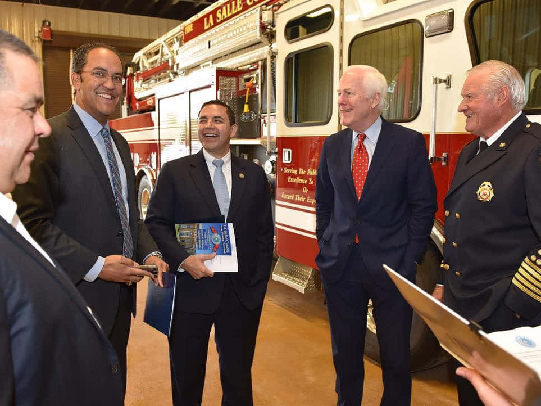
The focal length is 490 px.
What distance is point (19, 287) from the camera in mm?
885

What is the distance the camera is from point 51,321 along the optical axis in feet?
3.12

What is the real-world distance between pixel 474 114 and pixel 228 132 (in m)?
1.18

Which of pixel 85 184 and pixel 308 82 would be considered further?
pixel 308 82

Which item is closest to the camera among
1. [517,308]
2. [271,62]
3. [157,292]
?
[517,308]

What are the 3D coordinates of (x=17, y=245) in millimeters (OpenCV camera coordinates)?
(-473, 79, 923)

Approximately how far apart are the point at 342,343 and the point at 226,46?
12.2 feet

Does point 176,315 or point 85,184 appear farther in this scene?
point 176,315

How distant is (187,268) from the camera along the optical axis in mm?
2338

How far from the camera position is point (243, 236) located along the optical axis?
2.46m

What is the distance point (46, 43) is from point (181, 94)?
8222mm

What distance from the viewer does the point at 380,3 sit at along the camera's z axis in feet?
10.6

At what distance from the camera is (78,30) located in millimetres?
12821

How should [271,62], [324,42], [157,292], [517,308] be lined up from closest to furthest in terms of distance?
[517,308] < [157,292] < [324,42] < [271,62]

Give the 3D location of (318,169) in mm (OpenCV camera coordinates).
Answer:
(265, -185, 2722)

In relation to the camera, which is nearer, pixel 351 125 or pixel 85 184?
pixel 85 184

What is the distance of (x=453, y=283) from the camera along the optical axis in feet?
6.96

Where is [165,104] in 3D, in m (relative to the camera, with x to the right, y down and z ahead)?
(-1.47, -1.38, 6.89)

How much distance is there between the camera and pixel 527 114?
245cm

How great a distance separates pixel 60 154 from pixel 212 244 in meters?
0.79

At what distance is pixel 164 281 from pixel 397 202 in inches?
47.0

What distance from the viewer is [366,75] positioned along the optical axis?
2.49m

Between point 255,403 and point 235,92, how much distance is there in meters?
3.24
